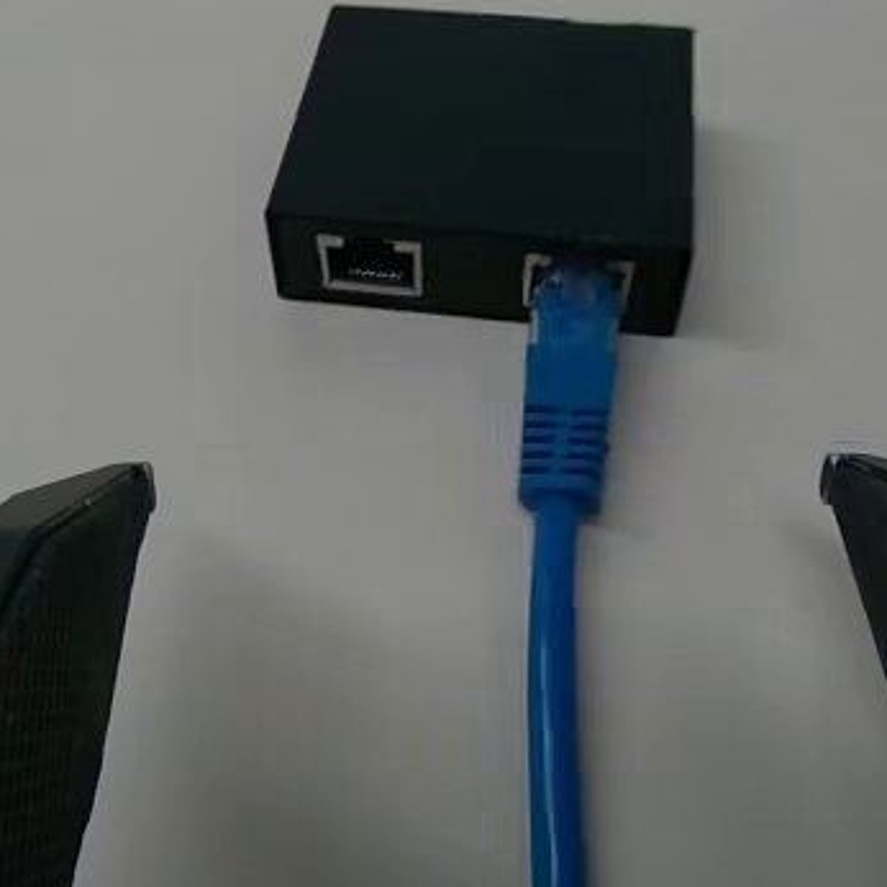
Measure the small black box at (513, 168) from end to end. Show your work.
Actual size ~ 5.4 cm
Endpoints: (288, 150), (692, 183)
Size in pixels = sqrt((692 - 288)**2 + (183 - 150)**2) = 405 px
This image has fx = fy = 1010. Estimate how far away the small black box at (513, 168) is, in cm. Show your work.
Depth = focal length * actual size / size in pixels = 1010 * 5.4 / 405 = 13.5 cm
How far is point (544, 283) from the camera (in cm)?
13.1
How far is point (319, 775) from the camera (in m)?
0.109
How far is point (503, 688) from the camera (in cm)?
11.5
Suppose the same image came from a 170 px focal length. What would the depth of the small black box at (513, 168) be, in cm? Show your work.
Depth = focal length * actual size / size in pixels = 170 * 5.4 / 405 = 2.3 cm
